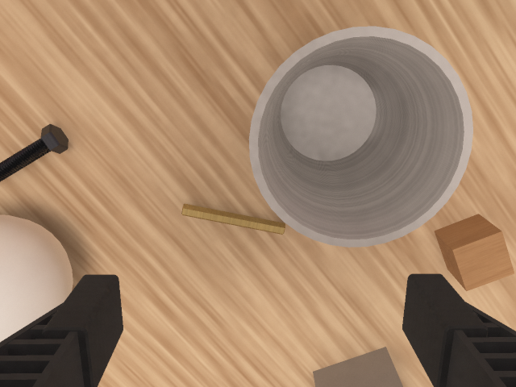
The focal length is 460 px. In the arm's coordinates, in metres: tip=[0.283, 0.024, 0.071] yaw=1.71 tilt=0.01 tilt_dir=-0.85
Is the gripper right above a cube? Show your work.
Cube: pixel (474, 251)
Going straight down, the gripper lands at: (260, 189)
Gap right in the picture ≈ 0.104 m
Gap up in the picture ≈ -0.023 m
Picture right, in the arm's axes = (cos(yaw), sin(yaw)) = (cos(1.71), sin(1.71)) = (-0.139, 0.990)
Picture up, in the arm's axes = (-sin(yaw), cos(yaw)) = (-0.990, -0.139)
Move = gap right × picture right + gap up × picture up = 0.104 × (-0.139, 0.990) + (-0.023) × (-0.990, -0.139) = (0.008, 0.106) m
New position = tip + move = (0.283, 0.024) + (0.008, 0.106) = (0.291, 0.130) m
Length of the move = √(0.008² + 0.106²) = 0.106 m
Lined up (within 0.02 m)? 0.106 ≥ 0.02, so no
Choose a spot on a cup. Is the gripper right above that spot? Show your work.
Cup: pixel (360, 136)
Going straight down, the gripper lands at: (260, 189)
Gap right in the picture ≈ 0.050 m
Gap up in the picture ≈ 0.029 m
Picture right, in the arm's axes = (cos(yaw), sin(yaw)) = (cos(1.71), sin(1.71)) = (-0.139, 0.990)
Picture up, in the arm's axes = (-sin(yaw), cos(yaw)) = (-0.990, -0.139)
Move = gap right × picture right + gap up × picture up = 0.050 × (-0.139, 0.990) + 0.029 × (-0.990, -0.139) = (-0.036, 0.045) m
New position = tip + move = (0.283, 0.024) + (-0.036, 0.045) = (0.247, 0.069) m
Length of the move = √((-0.036)² + 0.045²) = 0.058 m
Lined up (within 0.02 m)? 0.058 ≥ 0.02, so no
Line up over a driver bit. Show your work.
Driver bit: pixel (233, 218)
Going straight down, the gripper lands at: (260, 189)
Gap right in the picture ≈ -0.013 m
Gap up in the picture ≈ -0.014 m
Picture right, in the arm's axes = (cos(yaw), sin(yaw)) = (cos(1.71), sin(1.71)) = (-0.139, 0.990)
Picture up, in the arm's axes = (-sin(yaw), cos(yaw)) = (-0.990, -0.139)
Move = gap right × picture right + gap up × picture up = -0.013 × (-0.139, 0.990) + (-0.014) × (-0.990, -0.139) = (0.016, -0.011) m
New position = tip + move = (0.283, 0.024) + (0.016, -0.011) = (0.299, 0.013) m
Length of the move = √(0.016² + (-0.011)²) = 0.019 m
Lined up before moving (within 0.02 m)? 0.019 < 0.02, so yes
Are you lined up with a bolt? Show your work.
Bolt: pixel (35, 151)
Going straight down, the gripper lands at: (260, 189)
Gap right in the picture ≈ -0.109 m
Gap up in the picture ≈ 0.021 m
Picture right, in the arm's axes = (cos(yaw), sin(yaw)) = (cos(1.71), sin(1.71)) = (-0.139, 0.990)
Picture up, in the arm's axes = (-sin(yaw), cos(yaw)) = (-0.990, -0.139)
Move = gap right × picture right + gap up × picture up = -0.109 × (-0.139, 0.990) + 0.021 × (-0.990, -0.139) = (-0.006, -0.111) m
New position = tip + move = (0.283, 0.024) + (-0.006, -0.111) = (0.277, -0.087) m
Length of the move = √((-0.006)² + (-0.111)²) = 0.111 m
Lined up (within 0.02 m)? 0.111 ≥ 0.02, so no
